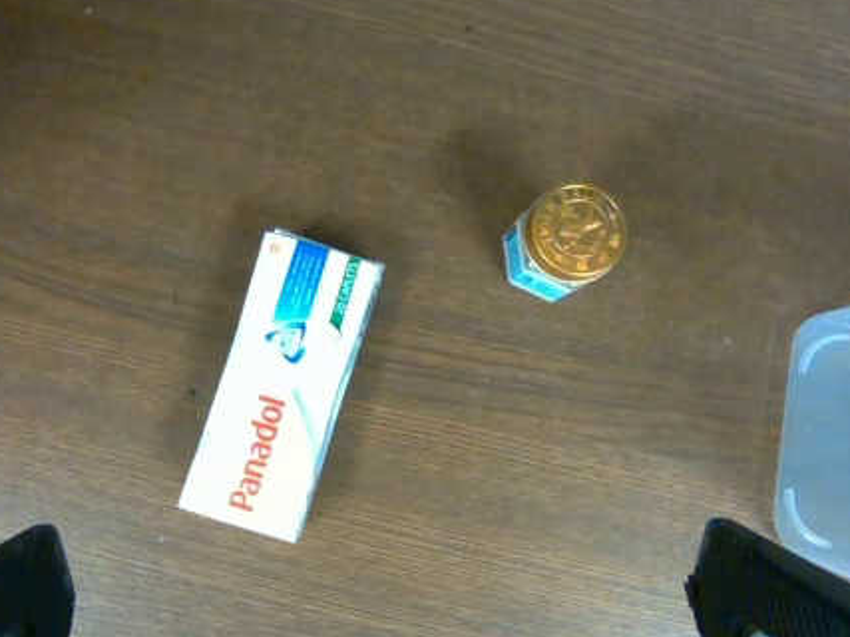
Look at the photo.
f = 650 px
If the gripper were to line up with the gold-lidded jar, would it shift left or right?

right

How far forward of the tool tip is the gold-lidded jar, along the tool axis, in mm? Just the number.

175

